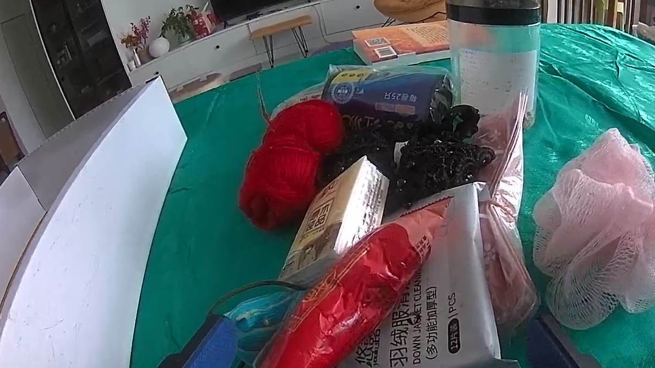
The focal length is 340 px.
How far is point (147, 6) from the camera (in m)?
1.964
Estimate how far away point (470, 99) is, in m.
0.284
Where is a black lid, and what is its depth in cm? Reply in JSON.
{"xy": [494, 12], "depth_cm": 22.0}
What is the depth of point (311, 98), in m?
0.364
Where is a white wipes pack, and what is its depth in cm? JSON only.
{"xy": [429, 337], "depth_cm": 13.4}
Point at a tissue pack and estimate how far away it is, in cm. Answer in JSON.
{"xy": [340, 221], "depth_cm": 16.7}
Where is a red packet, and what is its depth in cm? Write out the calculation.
Location: (340, 315)
Opposite edges: (312, 287), (365, 336)
Size in the image = √((365 − 312)² + (336 − 287)²) = 72 px
True size ≈ 3.0 cm
Depth = focal length × true size / size in the image = 340 × 3.0 / 72 = 14.2 cm
